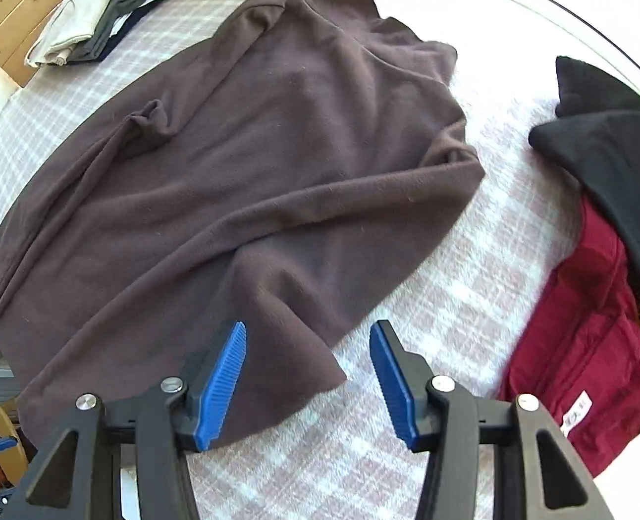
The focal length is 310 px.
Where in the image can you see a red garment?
[588,341]

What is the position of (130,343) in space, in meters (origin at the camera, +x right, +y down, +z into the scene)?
(-0.146, 0.067, 0.198)

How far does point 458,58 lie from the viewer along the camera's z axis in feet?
0.76

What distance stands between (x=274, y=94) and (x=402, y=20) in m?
0.18

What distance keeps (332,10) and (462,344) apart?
328 millimetres

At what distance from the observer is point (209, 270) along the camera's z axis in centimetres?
20.1

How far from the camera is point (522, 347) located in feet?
0.56

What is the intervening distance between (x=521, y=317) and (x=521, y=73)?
24.5cm

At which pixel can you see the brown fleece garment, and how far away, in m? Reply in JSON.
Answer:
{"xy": [255, 163], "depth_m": 0.214}

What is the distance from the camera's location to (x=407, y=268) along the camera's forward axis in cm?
18.4

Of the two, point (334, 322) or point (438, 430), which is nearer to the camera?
point (438, 430)

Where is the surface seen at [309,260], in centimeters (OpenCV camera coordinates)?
(-0.6, 0.0, 19.1)

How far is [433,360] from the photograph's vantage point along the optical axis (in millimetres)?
182

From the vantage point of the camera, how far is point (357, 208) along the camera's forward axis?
19.0 centimetres

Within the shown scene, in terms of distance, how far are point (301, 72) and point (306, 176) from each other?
9.9 cm

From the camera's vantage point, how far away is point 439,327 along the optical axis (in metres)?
0.19

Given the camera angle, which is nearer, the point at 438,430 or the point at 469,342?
the point at 438,430

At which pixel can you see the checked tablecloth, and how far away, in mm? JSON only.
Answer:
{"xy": [429, 292], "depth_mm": 192}

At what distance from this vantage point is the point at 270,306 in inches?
6.81

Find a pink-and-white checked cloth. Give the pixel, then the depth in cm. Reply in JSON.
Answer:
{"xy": [478, 273], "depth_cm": 19.0}

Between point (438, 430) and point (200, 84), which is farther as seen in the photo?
point (200, 84)
